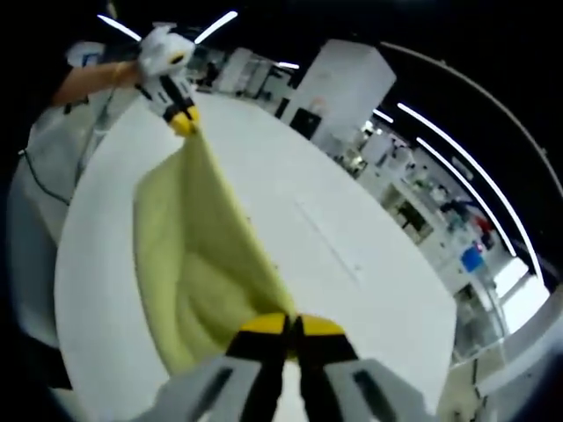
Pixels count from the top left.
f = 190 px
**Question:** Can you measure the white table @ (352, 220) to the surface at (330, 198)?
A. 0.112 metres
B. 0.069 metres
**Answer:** A

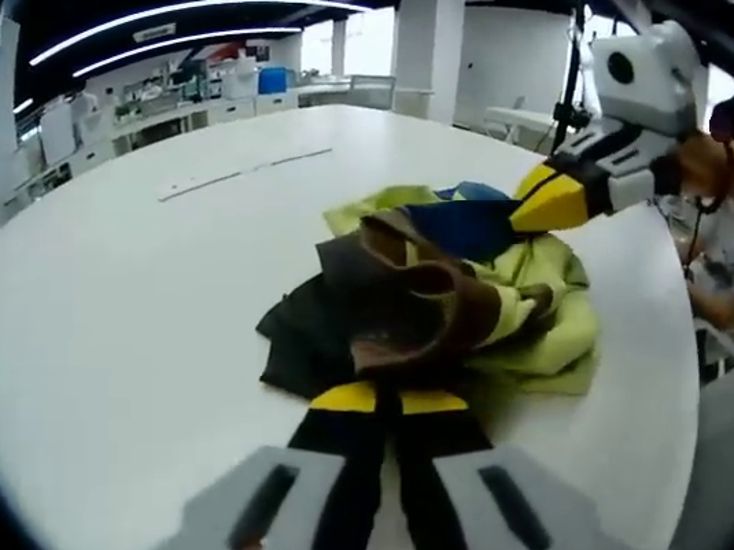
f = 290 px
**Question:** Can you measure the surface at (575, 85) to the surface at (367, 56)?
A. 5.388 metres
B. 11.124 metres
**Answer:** A

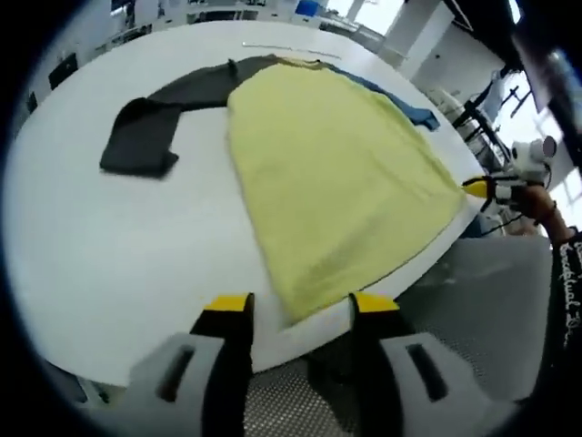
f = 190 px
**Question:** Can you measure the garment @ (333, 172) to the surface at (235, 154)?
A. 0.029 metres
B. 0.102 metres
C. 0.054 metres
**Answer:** B

